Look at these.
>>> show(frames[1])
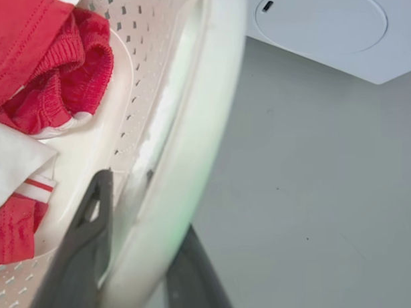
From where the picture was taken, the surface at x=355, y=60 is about 40 cm away.
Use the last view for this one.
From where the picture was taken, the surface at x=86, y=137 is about 23 cm away.
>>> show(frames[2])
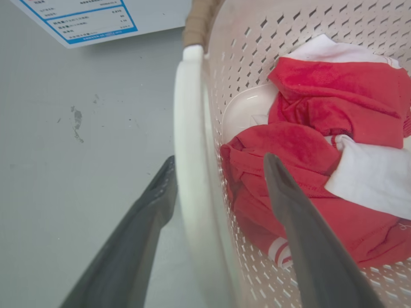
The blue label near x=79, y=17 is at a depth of 19 cm.
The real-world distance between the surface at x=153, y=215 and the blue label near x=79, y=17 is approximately 21 cm.
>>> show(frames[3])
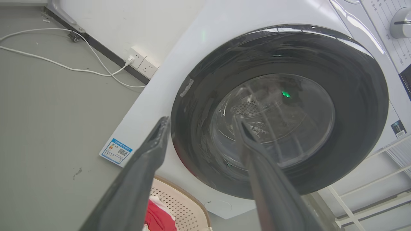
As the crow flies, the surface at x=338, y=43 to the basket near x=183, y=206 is 61 cm.
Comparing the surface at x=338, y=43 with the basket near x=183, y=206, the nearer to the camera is the surface at x=338, y=43.
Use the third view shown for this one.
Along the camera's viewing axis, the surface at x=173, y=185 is 50 cm out.
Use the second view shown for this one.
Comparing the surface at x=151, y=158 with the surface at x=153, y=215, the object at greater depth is the surface at x=151, y=158.
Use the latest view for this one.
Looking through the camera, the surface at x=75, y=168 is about 49 cm away.
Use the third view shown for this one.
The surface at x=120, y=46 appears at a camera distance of 95 cm.
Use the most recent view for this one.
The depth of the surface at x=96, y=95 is 74 cm.
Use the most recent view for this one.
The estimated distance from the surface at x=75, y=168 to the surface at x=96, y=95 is 38 cm.
